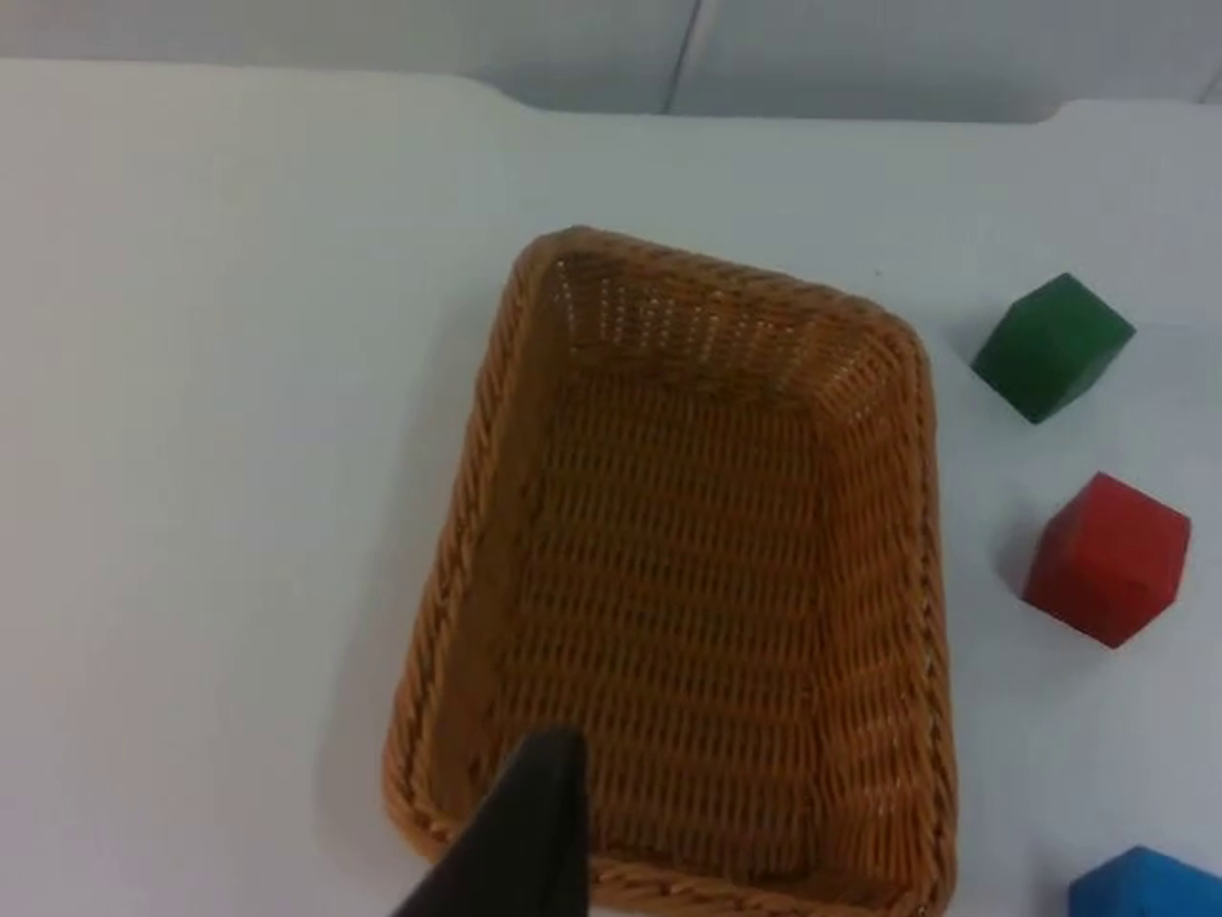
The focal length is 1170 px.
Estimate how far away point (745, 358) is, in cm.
56.0
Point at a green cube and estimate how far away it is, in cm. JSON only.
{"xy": [1053, 348], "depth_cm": 59.0}
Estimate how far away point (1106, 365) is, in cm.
62.4
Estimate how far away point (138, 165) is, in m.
0.586
